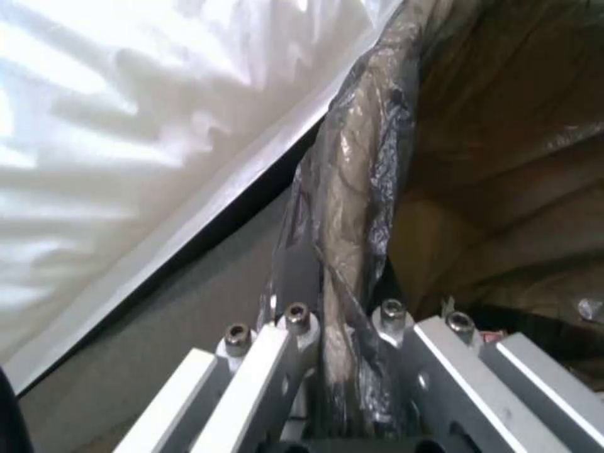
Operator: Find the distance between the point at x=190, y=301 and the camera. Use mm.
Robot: 493
